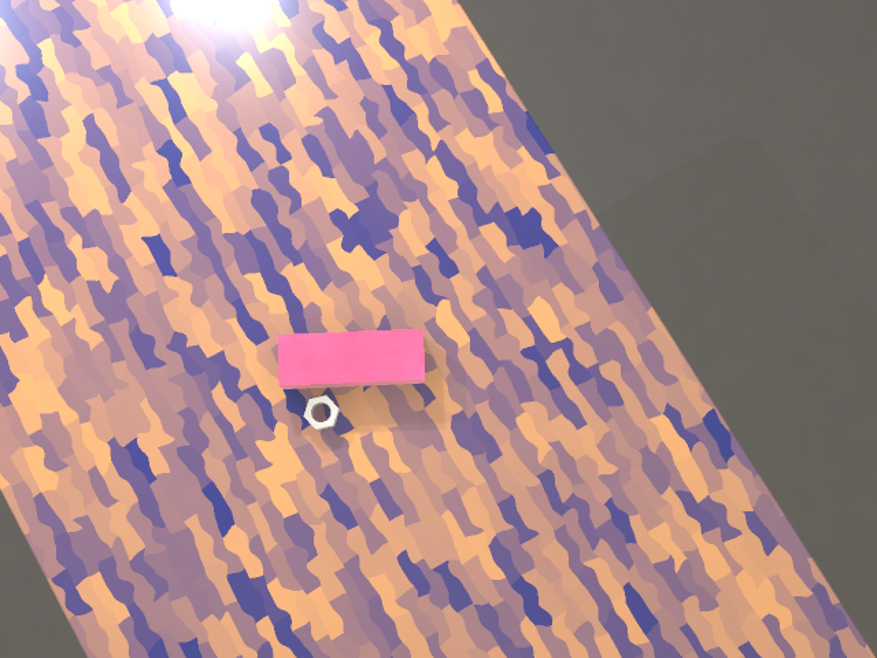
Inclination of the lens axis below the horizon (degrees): 80 deg
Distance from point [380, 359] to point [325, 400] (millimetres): 73 mm
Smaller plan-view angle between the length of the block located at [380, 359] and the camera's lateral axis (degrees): 3 deg
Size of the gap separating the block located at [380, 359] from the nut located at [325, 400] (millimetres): 10 mm
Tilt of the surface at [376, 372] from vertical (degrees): 90 deg
